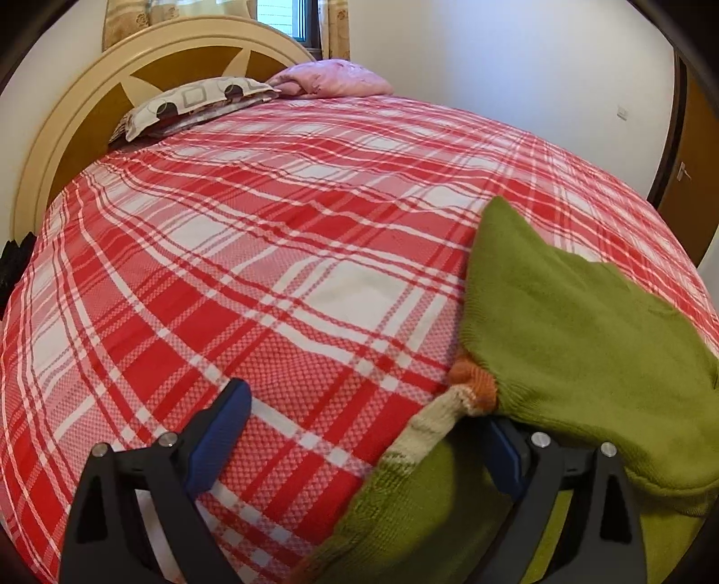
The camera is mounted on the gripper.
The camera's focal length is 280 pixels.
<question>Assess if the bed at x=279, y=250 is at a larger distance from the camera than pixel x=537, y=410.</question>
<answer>yes</answer>
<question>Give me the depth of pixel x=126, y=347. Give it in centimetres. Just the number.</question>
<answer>12.0</answer>
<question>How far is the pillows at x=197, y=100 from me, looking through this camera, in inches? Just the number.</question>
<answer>23.8</answer>
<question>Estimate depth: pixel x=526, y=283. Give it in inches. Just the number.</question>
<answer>5.1</answer>
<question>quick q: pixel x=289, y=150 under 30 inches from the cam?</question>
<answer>yes</answer>
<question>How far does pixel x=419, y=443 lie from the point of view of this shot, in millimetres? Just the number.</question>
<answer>79</answer>
